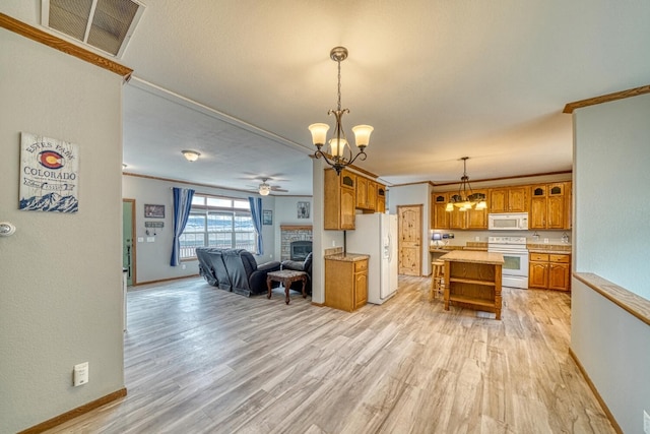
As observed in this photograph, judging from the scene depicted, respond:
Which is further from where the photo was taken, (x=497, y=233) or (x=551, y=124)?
(x=497, y=233)

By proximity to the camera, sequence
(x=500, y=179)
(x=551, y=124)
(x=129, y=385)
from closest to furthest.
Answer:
(x=129, y=385) < (x=551, y=124) < (x=500, y=179)

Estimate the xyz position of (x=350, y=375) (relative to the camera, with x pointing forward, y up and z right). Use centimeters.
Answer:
(244, -154, 25)

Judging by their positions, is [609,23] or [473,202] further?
[473,202]

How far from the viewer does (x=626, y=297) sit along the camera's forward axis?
1.83 meters

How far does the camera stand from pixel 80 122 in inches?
73.6

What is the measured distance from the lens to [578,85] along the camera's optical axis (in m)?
2.28

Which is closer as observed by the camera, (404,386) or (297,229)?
(404,386)

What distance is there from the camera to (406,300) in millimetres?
4879

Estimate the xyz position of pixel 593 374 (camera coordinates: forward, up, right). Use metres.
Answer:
(2.20, -1.38, 2.36)

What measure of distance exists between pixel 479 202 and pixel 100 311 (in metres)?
5.88

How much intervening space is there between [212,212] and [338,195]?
5.14 meters

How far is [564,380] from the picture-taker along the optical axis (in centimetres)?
234

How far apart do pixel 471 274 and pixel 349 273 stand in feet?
7.21

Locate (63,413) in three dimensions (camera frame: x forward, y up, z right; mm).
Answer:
(1770, -1384, -1847)

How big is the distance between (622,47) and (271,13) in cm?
246

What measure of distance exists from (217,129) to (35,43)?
68.1 inches

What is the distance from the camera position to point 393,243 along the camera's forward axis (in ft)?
16.6

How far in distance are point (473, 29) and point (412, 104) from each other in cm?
101

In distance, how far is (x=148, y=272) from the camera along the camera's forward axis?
631 centimetres

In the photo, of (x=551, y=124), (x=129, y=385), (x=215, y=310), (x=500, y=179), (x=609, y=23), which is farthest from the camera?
(x=500, y=179)

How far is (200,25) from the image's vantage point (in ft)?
5.29

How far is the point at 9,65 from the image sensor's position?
1587 millimetres
